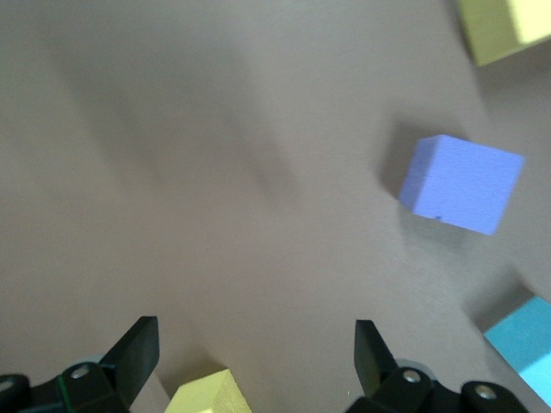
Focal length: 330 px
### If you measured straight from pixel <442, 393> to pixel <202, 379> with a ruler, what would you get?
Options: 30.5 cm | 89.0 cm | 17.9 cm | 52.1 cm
30.5 cm

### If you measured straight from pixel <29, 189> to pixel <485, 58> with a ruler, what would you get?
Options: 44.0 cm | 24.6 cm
44.0 cm

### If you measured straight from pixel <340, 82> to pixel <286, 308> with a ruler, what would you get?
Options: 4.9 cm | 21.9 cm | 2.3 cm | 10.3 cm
21.9 cm

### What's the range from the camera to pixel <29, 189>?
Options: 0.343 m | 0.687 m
0.343 m

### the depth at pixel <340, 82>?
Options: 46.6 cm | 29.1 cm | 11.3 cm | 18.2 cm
29.1 cm

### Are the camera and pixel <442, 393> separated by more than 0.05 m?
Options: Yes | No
Yes

